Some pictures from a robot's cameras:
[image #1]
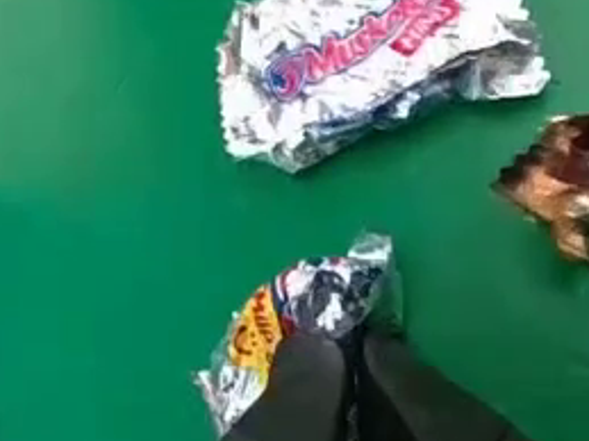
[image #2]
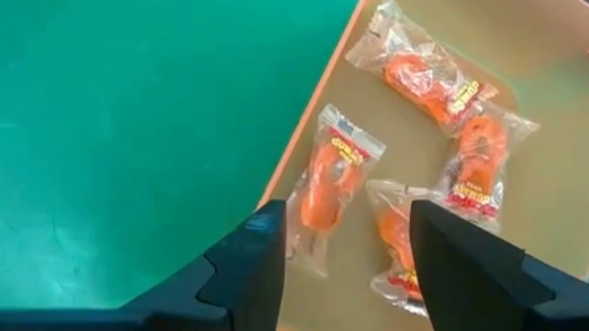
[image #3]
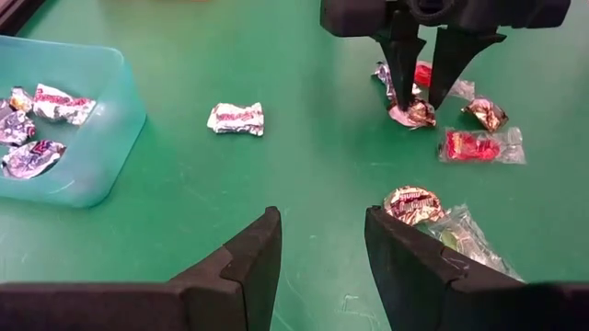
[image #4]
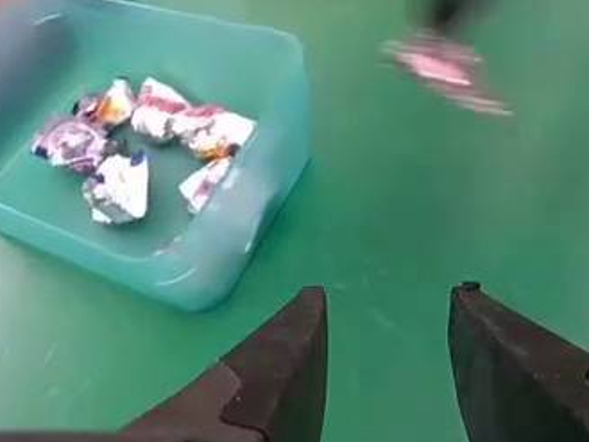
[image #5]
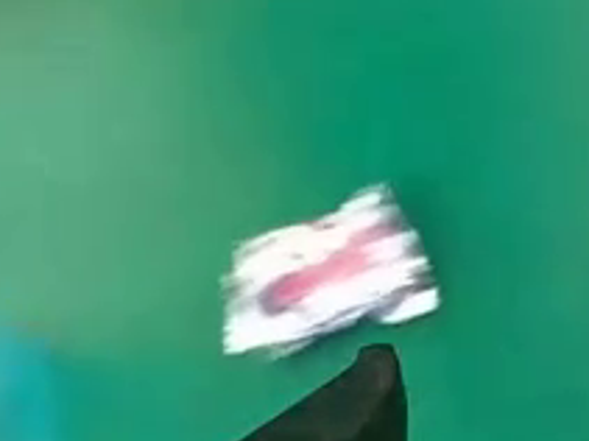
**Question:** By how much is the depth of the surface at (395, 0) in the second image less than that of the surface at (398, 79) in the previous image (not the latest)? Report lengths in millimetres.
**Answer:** 108 millimetres

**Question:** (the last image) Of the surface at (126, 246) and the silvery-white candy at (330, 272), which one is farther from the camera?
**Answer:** the surface at (126, 246)

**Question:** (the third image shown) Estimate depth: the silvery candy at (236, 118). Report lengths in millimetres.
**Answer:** 284 millimetres

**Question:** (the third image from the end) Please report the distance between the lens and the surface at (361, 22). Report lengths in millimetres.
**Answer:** 213 millimetres

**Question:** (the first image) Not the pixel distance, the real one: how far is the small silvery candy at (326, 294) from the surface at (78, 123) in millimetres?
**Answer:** 69 millimetres

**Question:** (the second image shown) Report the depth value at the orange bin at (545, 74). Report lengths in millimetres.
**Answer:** 216 millimetres

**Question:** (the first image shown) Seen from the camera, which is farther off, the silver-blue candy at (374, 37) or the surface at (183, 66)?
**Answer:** the surface at (183, 66)

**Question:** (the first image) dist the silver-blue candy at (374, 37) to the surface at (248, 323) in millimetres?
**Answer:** 51 millimetres

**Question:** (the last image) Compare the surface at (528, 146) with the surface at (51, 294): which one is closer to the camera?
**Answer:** the surface at (528, 146)

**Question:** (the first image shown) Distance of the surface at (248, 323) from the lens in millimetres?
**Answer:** 117 millimetres

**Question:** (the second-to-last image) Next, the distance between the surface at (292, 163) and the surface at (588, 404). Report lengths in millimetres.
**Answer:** 233 millimetres

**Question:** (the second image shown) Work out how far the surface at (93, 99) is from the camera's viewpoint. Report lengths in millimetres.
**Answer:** 196 millimetres

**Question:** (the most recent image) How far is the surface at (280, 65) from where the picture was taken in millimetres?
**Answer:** 272 millimetres

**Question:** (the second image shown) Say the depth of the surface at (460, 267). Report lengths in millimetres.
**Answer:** 79 millimetres

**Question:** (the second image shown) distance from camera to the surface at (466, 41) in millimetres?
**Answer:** 223 millimetres

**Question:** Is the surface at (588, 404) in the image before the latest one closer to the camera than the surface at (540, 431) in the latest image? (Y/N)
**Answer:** Y

